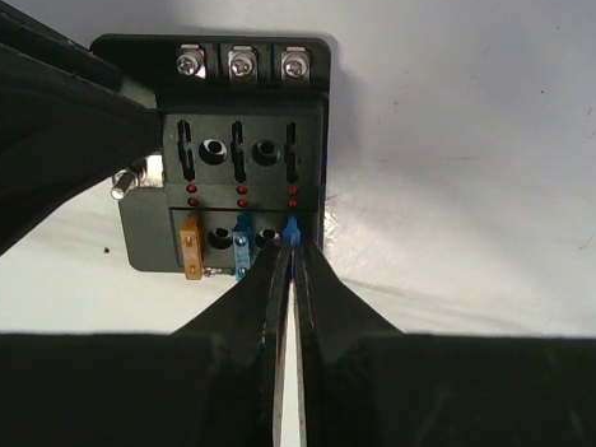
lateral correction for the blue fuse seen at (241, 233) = left
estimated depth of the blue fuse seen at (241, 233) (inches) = 6
